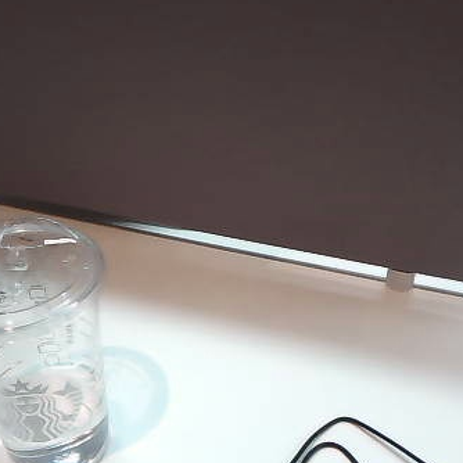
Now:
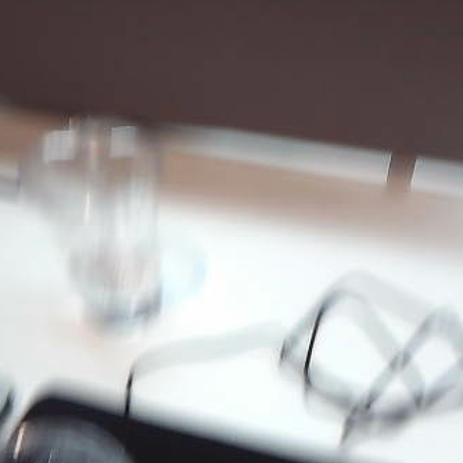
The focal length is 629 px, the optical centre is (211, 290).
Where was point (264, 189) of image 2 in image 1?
[242, 300]
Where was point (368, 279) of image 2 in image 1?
[362, 416]
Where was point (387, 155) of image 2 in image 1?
[382, 265]
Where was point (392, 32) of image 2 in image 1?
[383, 130]
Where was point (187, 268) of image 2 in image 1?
[145, 398]
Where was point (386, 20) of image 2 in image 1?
[374, 116]
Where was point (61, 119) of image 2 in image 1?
[24, 218]
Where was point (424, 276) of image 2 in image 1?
[431, 414]
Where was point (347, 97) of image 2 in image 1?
[333, 201]
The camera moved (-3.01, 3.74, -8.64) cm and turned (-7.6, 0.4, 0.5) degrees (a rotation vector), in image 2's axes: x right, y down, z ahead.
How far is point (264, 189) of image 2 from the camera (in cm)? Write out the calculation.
Match in image 1: (242, 300)
Lens distortion: small
Corrected for the turn = (242, 300) rotated by (7.6, -0.4, -0.5) degrees = (238, 216)
Disparity in y = 216 - 189 = 27 px
Pixels from centre = 216 - 290 = -74 px
Depth = (focal length * move down - pixels from centre * move ahead) / disparity = (629 * 3.74 - (-74) * (-8.64)) / 27 = (2352.46 - 639.36) / 27 = 1713.1 / 27 = 63.4 cm
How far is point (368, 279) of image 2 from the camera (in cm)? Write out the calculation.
Match in image 1: (362, 416)
Lens distortion: small
Corrected for the turn = (362, 416) rotated by (7.6, -0.4, -0.5) degrees = (356, 330)
Disparity in y = 330 - 279 = 51 px
Pixels from centre = 330 - 290 = 40 px
Depth = (focal length * move down - pixels from centre * move ahead) / disparity = (629 * 3.74 - 40 * (-8.64)) / 51 = (2352.46 - (-345.6)) / 51 = 2698.06 / 51 = 52.9 cm
